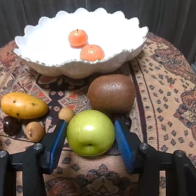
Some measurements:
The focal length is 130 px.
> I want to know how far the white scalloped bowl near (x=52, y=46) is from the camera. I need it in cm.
29 cm
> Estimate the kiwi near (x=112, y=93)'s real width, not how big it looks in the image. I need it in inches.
2 in
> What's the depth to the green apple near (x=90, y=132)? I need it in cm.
10 cm
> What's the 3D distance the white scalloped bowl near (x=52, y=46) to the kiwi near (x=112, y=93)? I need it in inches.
9 in
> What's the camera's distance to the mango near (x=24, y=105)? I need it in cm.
15 cm
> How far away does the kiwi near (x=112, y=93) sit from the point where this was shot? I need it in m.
0.14 m
